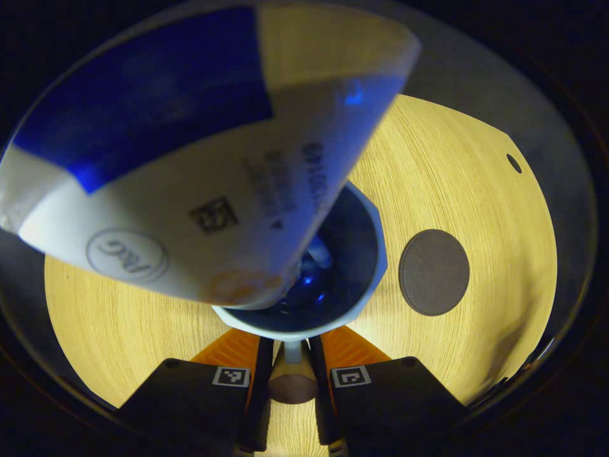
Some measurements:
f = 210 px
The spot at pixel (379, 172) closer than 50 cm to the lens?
yep
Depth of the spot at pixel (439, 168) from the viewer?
approximately 23.2 cm
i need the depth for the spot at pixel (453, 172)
approximately 23.2 cm
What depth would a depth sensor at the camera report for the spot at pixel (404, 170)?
approximately 22.8 cm
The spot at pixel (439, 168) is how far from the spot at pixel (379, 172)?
approximately 10.6 cm
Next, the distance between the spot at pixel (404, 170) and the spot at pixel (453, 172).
approximately 9.6 cm
